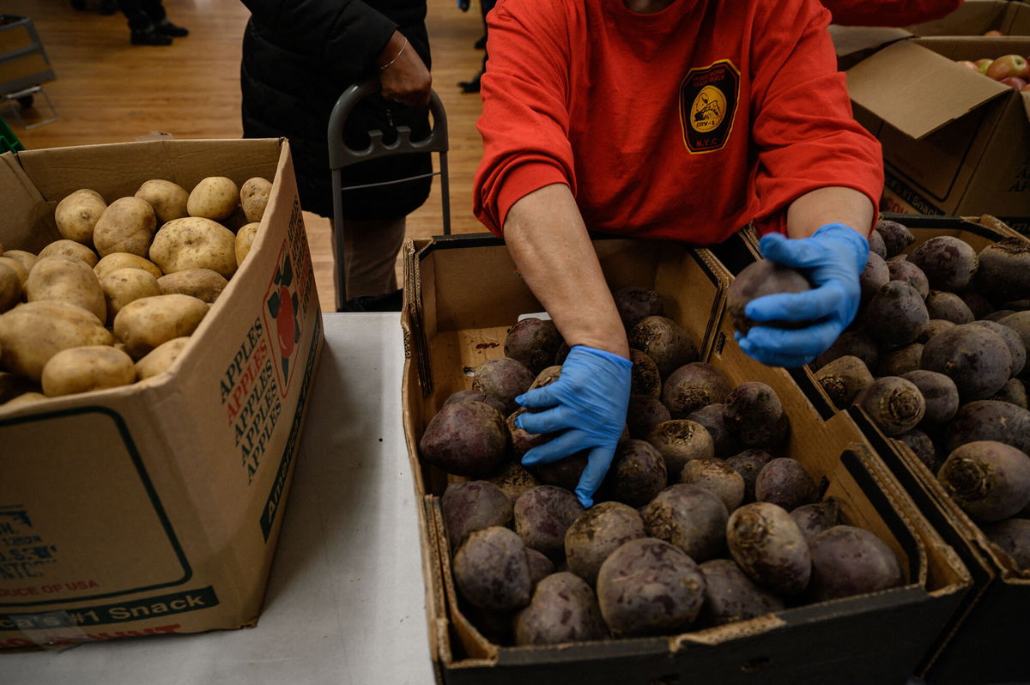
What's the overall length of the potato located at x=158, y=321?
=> 86 mm.
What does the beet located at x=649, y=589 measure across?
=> 80 mm.
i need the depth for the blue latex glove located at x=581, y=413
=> 680 mm.
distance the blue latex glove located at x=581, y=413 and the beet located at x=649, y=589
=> 186 mm.
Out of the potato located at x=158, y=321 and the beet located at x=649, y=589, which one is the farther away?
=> The potato.
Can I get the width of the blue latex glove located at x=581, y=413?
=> 105 mm.
